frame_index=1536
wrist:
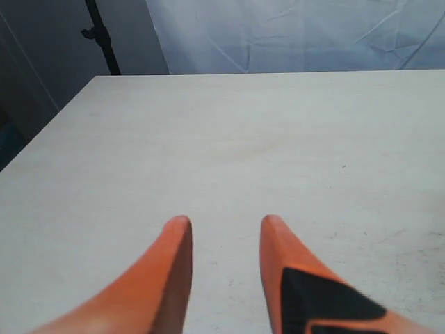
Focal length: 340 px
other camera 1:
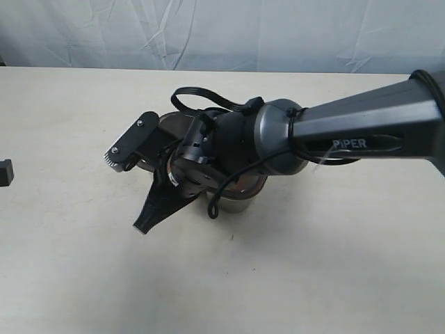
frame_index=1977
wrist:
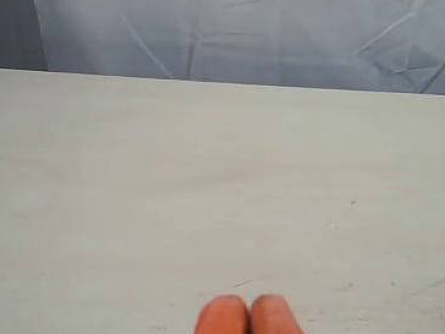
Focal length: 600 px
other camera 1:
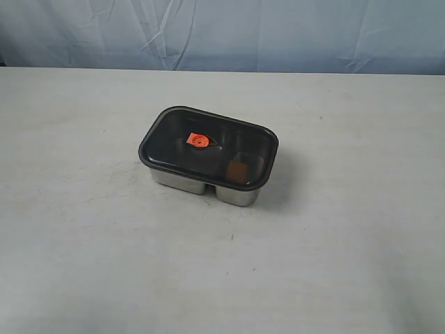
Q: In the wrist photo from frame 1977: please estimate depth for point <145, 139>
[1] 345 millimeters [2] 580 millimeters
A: [2] 580 millimeters
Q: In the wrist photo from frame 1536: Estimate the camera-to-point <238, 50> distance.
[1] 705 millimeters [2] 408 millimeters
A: [1] 705 millimeters
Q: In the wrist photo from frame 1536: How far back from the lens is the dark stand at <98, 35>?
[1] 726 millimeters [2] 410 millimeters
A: [1] 726 millimeters
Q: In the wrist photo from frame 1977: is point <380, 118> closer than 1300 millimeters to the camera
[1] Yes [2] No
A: [1] Yes
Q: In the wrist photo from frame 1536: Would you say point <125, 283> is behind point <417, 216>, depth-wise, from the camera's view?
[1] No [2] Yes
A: [1] No
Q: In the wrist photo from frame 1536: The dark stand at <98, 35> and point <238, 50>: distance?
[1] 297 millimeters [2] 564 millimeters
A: [1] 297 millimeters
